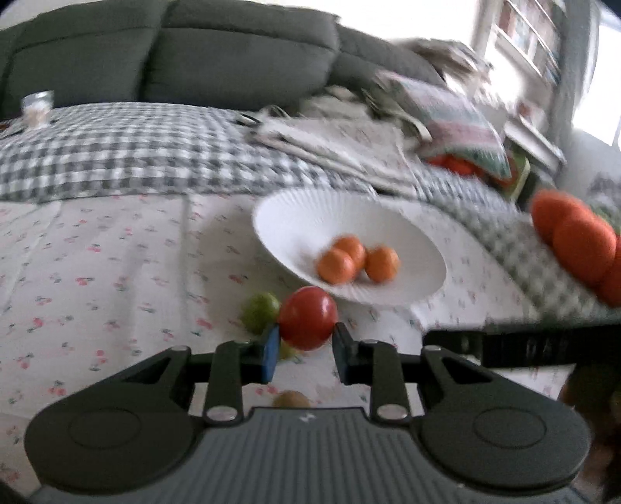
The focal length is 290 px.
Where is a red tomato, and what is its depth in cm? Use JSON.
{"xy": [309, 315], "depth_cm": 14.6}
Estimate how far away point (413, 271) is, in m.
0.307
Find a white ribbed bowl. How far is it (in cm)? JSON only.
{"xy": [296, 225], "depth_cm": 32.9}
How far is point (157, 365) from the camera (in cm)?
8.3
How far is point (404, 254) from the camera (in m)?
0.335
